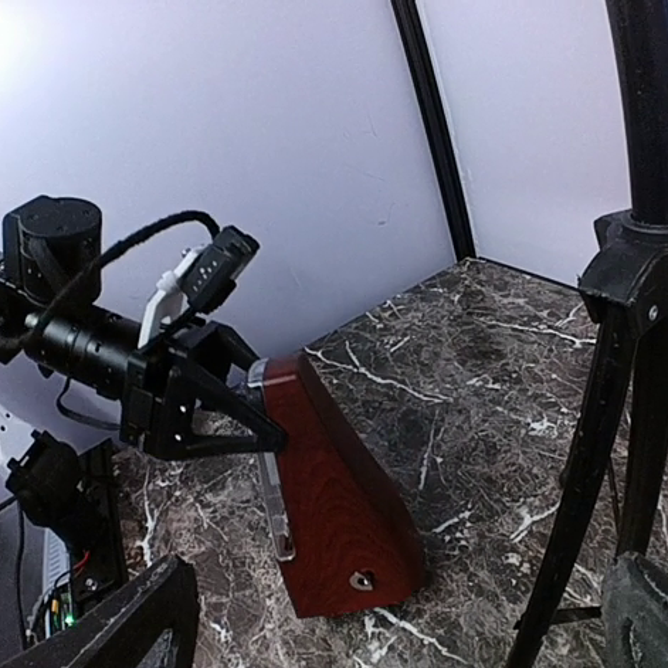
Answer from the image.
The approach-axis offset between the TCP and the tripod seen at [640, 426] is 8.4 centimeters.
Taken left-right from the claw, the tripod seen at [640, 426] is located 9.7 centimeters to the right.
